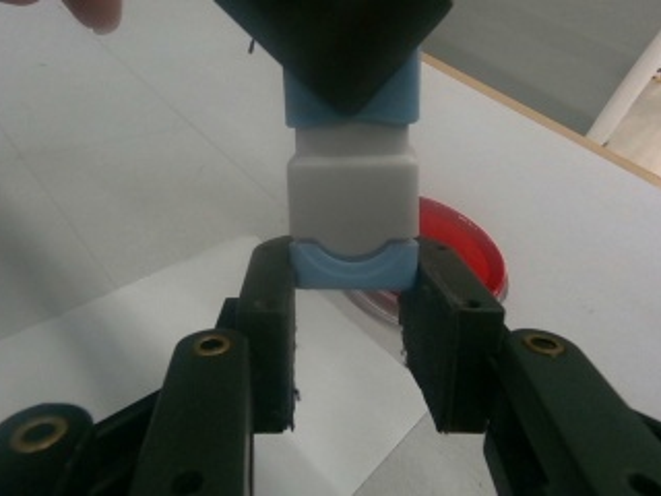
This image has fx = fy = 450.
Operator: Looking at this photo, is point x=610, y=306 or point x=397, y=327 farther from where the picture was taken?
Robot: Point x=610, y=306
Operator: How far does point x=265, y=284 lie from the point of view of this shot?
Robot: Approx. 82 mm
Operator: How much distance lies between point x=397, y=327 and point x=265, y=284, point to point?
Robot: Approx. 114 mm
Operator: How far off is point x=515, y=265 from whoever took this picture?
Robot: Approx. 239 mm
Operator: Quick one: depth of point x=195, y=23?
Robot: Approx. 371 mm
Operator: Find the real distance, not the image one, between point x=515, y=265 and point x=197, y=56.
Robot: Approx. 263 mm
Operator: Relative to the camera, is point x=197, y=56 farther off than point x=40, y=292? (Y/N)
Robot: Y
Operator: What's the length of the vector from point x=40, y=292 to point x=610, y=306?
Robot: Approx. 258 mm
